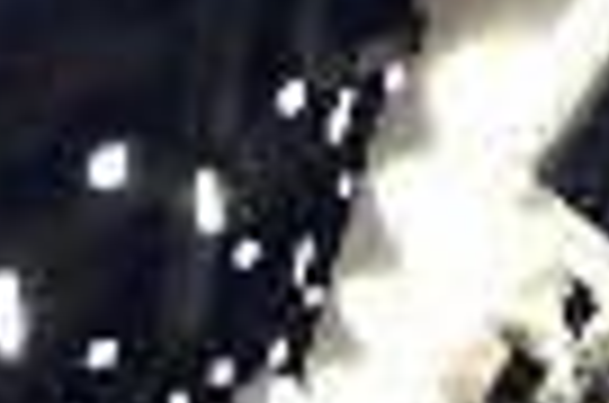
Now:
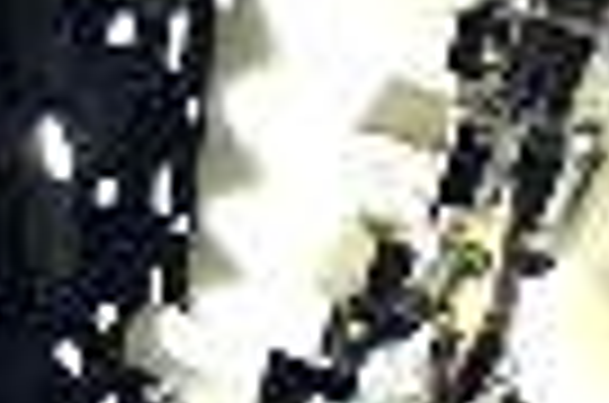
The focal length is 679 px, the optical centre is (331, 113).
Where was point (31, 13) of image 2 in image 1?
[205, 68]
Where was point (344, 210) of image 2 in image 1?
[482, 312]
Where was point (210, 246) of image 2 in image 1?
[338, 324]
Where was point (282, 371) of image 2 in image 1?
out of view
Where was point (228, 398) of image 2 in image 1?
out of view
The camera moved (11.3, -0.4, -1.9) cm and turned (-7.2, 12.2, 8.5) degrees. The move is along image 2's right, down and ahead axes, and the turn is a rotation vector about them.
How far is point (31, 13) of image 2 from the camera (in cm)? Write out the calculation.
Match in image 1: (205, 68)
Lens distortion: too large to triangulate
Depth ≈ 443.1 cm
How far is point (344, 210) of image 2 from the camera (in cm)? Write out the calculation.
Match in image 1: (482, 312)
Lens distortion: too large to triangulate
Depth ≈ 641.2 cm
